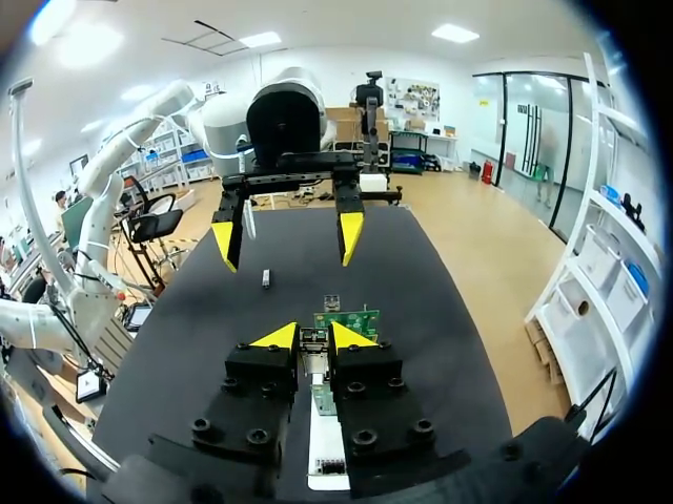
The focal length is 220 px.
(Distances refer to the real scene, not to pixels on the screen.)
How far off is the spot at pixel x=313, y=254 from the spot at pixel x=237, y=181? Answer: about 14.0 in
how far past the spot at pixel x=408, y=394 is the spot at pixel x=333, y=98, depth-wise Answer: about 125.3 in
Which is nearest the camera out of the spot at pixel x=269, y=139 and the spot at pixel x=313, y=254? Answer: the spot at pixel x=269, y=139
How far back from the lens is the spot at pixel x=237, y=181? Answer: about 7.9 in
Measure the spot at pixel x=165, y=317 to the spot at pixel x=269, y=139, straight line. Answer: about 17.2 in
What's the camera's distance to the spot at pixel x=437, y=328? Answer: about 13.1 in
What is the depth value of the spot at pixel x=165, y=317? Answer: about 14.9 in
